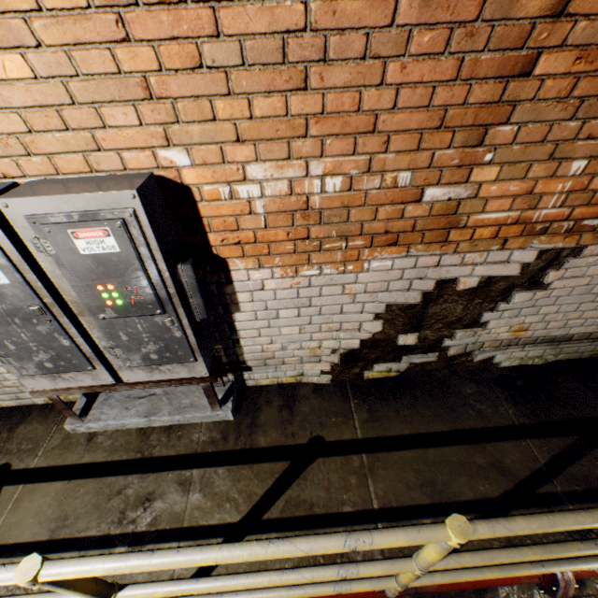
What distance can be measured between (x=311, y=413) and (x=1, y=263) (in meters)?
2.18

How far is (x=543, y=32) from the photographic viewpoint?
3.72 feet

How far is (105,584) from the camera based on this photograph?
1125mm

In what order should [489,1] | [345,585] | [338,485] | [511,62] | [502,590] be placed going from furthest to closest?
[502,590] > [338,485] > [345,585] > [511,62] > [489,1]

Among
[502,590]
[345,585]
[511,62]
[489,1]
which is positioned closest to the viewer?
[489,1]

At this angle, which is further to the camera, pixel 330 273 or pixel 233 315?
pixel 233 315

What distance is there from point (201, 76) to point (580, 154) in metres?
1.87

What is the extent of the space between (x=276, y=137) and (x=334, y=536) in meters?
1.54

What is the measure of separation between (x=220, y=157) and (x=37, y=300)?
1214 mm

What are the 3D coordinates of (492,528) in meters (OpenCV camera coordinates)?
(0.58, 0.68, 0.89)

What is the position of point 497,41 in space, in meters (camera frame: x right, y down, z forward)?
(0.76, -0.99, 1.15)

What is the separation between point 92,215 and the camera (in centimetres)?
130

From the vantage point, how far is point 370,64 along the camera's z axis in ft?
3.87

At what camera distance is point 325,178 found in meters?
1.53

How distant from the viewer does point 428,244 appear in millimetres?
1862

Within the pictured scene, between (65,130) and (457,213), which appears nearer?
(65,130)

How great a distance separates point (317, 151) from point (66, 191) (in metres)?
1.12

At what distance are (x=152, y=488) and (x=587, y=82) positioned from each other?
10.9ft

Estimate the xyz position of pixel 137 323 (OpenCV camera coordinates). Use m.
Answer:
(-0.93, 0.14, 1.72)

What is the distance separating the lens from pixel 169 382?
212 centimetres

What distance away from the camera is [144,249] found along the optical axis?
1.42 m

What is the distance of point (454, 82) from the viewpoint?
1251 mm

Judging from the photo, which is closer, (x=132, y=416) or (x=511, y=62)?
(x=511, y=62)
